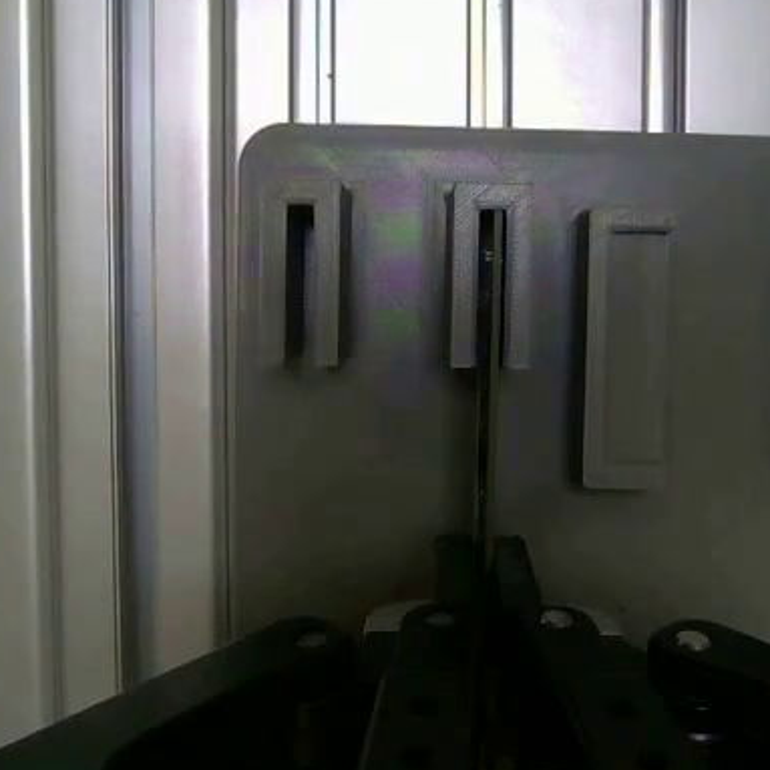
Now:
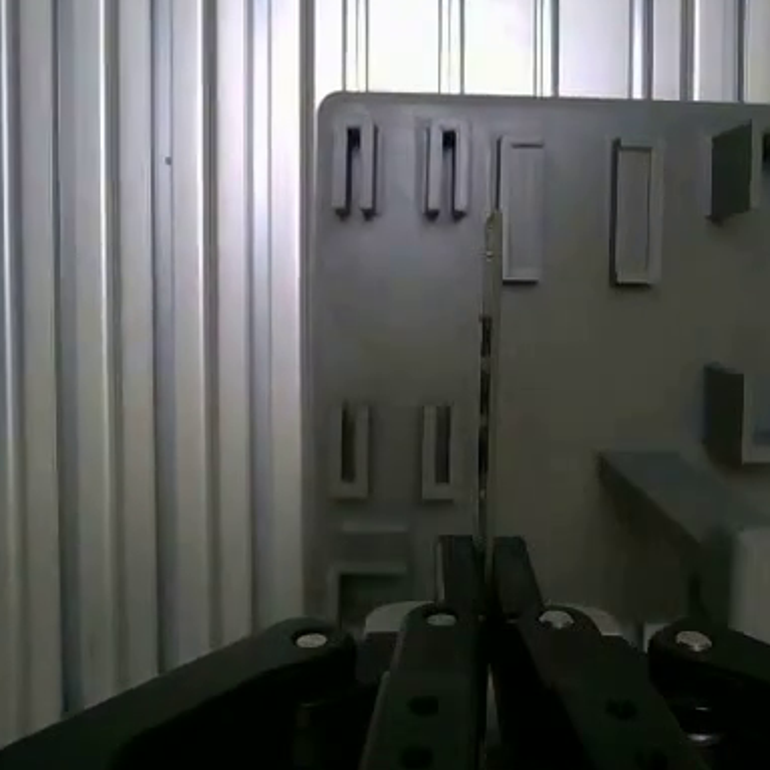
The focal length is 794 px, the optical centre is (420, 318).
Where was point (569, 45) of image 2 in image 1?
[704, 31]
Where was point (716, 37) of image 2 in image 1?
out of view
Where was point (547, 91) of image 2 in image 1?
[665, 122]
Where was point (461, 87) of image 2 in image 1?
[508, 114]
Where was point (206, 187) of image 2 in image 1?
[34, 300]
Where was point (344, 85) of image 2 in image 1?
[292, 109]
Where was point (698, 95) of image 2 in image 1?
out of view
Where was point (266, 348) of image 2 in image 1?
[149, 592]
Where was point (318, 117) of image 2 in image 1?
[239, 172]
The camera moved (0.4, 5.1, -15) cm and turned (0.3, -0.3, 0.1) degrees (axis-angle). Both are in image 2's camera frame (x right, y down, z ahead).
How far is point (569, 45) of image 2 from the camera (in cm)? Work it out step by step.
Same point in image 1: (704, 31)
Lens distortion: small
Corrected for the turn = (704, 31) rotated by (-0.3, 0.3, -0.1) degrees = (708, 35)
Disparity in x = 708 - 569 = 139 px
Pixels from centre = 708 - 420 = 288 px
Depth = (focal length * move right - pixels from centre * move ahead) / disparity = (794 * 0.4 - 288 * (-15)) / 139 = (317.6 - (-4320)) / 139 = 4637.6 / 139 = 33.4 cm
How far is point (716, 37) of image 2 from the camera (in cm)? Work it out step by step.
Same point in image 1: out of view, so can't triangulate
Estimated depth ~ 33.0 cm
